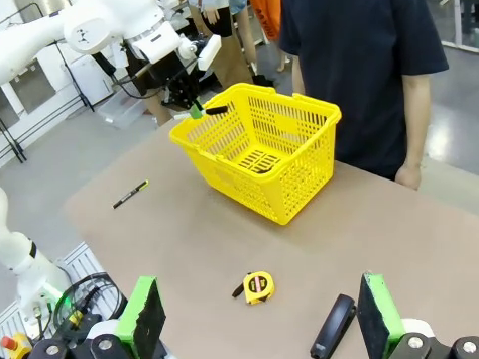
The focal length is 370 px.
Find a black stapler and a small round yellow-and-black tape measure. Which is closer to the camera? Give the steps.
Black stapler: at (331, 328), depth ≈ 55.3 cm
Small round yellow-and-black tape measure: at (258, 287), depth ≈ 68.3 cm
Comparison: 55.3 < 68.3
Closer: black stapler
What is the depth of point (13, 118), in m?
3.695
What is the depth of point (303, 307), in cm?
64.5
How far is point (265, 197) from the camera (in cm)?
73.1
